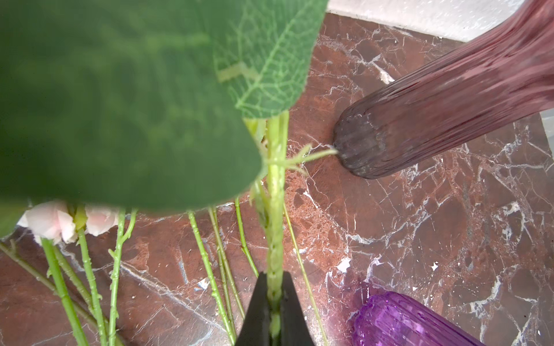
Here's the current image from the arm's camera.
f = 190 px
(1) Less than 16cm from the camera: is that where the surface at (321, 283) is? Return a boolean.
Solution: false
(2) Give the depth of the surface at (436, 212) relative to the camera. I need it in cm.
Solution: 31.4
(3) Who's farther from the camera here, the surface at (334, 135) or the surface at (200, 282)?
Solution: surface at (334, 135)
